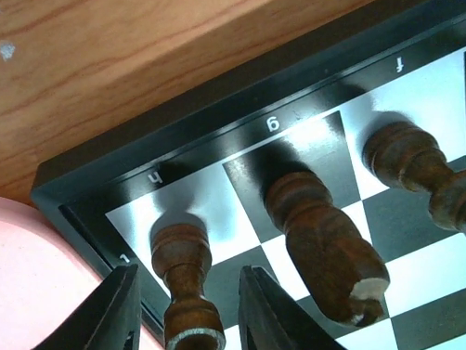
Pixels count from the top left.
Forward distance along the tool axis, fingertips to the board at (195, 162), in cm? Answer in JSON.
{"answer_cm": 0.9}

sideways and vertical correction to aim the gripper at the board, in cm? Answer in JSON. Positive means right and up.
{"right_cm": 0.1, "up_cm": 3.2}

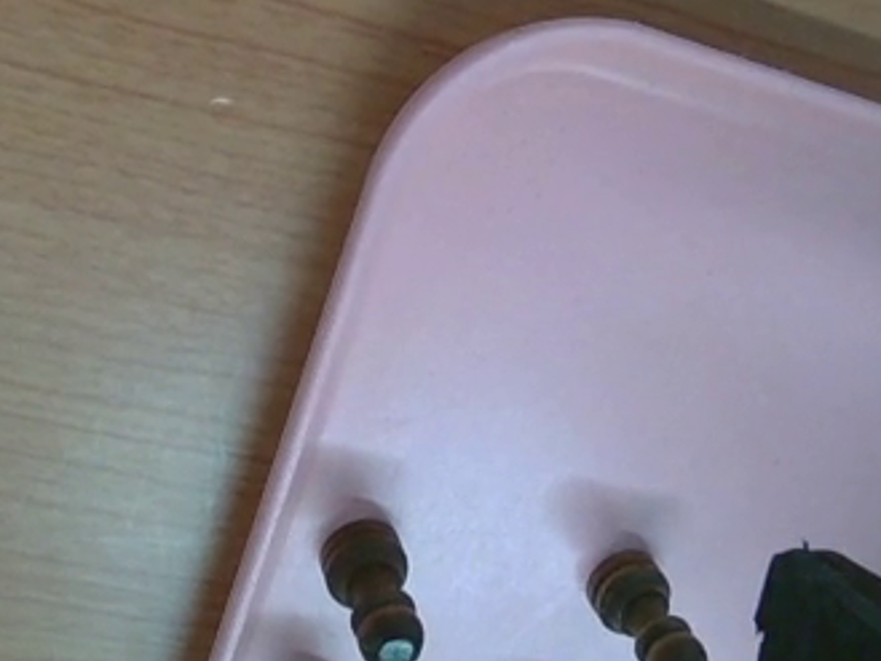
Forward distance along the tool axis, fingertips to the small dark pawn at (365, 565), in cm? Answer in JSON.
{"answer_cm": 7.5}

